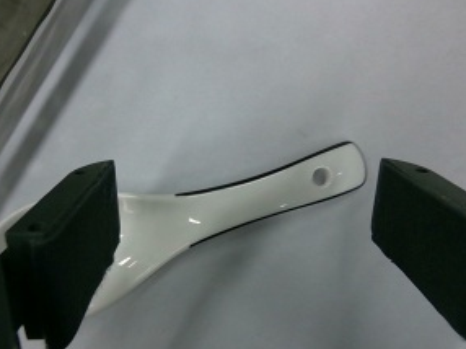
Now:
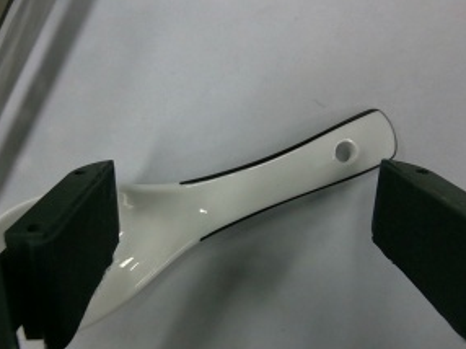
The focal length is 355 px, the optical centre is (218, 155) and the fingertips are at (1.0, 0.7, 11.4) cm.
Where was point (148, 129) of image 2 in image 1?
[150, 145]
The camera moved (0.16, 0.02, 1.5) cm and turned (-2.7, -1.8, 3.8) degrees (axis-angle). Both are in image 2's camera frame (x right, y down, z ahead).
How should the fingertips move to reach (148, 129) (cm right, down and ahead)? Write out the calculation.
In image 1: (150, 145)
Lens distortion: small
Corrected for the turn = (150, 145) rotated by (2.7, 1.8, -3.8) degrees = (160, 132)
Disparity in x = 160 - 148 = 12 px
Pixels from centre = 160 - 218 = -58 px
Depth = (focal length * move right - pixels from centre * move ahead) / disparity = (355 * 0.16 - (-58) * 1.5) / 12 = (56.8 - (-87)) / 12 = 143.8 / 12 = 12.0 cm
Right of the camera = (x - centre x) * depth / focal length = (148 - 218) * 12.0 / 355 = -2.4 cm
Down from the camera = (y - centre y) * depth / focal length = (129 - 155) * 12.0 / 355 = -0.9 cm
Offset = (right, down, depth) - fingertips = (-2.4, -0.9, 12.0) - (1.0, 0.7, 11.4) = (-3.4, -1.6, 0.6) cm
Between the fingers? maybe
